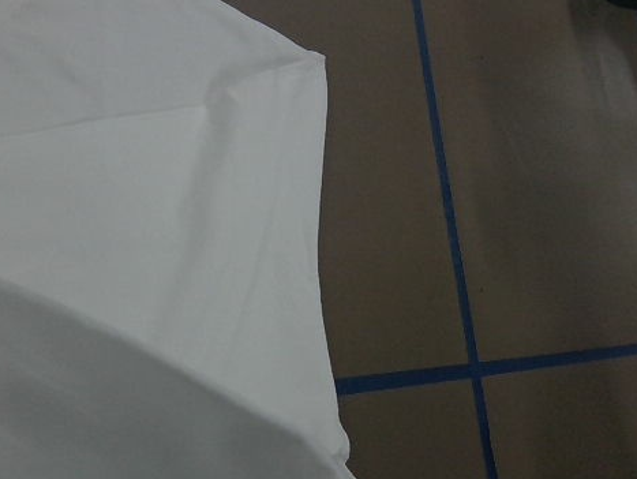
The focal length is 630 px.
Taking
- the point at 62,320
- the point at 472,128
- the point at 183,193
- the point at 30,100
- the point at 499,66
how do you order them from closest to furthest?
the point at 62,320, the point at 30,100, the point at 183,193, the point at 472,128, the point at 499,66

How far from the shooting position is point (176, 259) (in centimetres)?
32.9

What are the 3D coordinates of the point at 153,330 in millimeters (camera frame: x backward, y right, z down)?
(-311, -81, 45)

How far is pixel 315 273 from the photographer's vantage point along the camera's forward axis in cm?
38.1

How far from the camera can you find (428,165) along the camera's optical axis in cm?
47.7

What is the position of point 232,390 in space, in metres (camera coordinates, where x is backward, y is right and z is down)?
(-0.326, -0.044, 0.078)

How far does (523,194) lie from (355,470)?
289mm

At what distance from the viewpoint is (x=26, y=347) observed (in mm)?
275

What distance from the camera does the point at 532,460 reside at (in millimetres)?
462

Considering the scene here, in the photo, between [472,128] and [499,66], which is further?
[499,66]

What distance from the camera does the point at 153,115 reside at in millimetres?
346

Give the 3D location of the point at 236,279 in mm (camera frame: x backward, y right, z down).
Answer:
(-346, -45, 22)

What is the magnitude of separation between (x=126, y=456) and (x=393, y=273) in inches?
8.31

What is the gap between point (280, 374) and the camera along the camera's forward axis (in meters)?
0.34

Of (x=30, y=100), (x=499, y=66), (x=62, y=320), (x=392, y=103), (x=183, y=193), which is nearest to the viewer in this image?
(x=62, y=320)

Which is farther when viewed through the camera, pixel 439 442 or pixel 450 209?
pixel 450 209

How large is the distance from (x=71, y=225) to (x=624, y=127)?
1.998 ft

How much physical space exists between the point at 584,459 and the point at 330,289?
26.8 cm

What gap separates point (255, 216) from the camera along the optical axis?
36.6 centimetres

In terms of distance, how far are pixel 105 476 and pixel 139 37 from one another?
0.23 m

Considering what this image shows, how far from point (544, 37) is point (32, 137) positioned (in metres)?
0.52

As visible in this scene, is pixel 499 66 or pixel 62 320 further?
pixel 499 66

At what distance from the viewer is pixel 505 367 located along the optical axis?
0.47m
